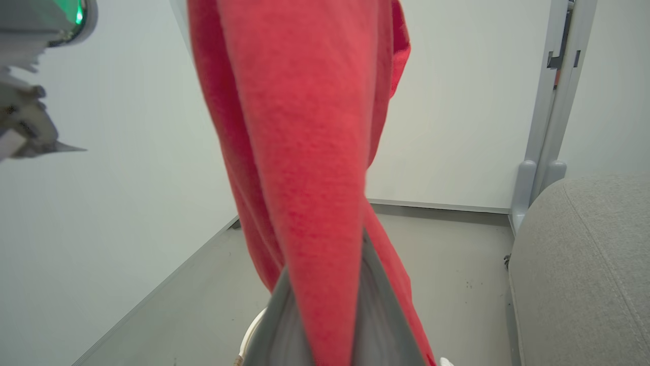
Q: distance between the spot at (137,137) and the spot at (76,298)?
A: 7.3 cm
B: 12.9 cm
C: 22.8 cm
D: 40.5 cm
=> D
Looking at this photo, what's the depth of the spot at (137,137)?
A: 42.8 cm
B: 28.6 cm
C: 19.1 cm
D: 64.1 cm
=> D
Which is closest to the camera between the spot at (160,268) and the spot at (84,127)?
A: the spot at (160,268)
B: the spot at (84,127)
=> B
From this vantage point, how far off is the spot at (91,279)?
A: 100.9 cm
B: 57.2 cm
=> B
